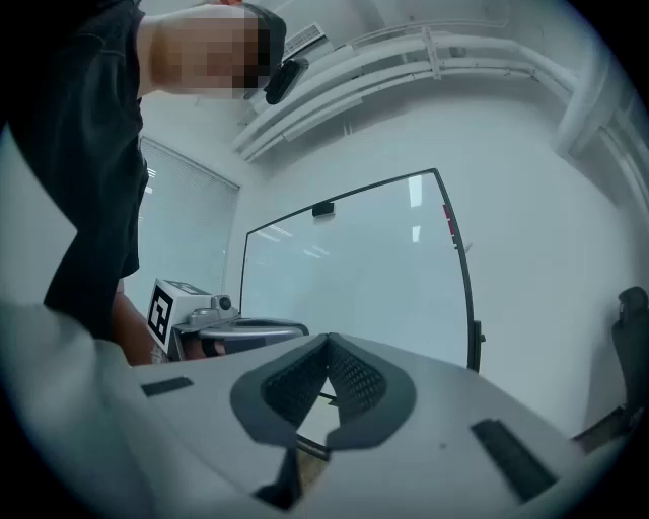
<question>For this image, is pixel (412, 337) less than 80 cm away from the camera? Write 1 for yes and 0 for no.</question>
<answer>1</answer>
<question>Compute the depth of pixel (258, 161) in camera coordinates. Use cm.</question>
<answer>~159.5 cm</answer>
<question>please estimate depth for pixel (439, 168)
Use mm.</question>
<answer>~756 mm</answer>
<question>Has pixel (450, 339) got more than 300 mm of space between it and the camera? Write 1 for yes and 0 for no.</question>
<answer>1</answer>
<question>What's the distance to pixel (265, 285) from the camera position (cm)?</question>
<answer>~86.2 cm</answer>
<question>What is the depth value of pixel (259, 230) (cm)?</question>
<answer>~101.4 cm</answer>
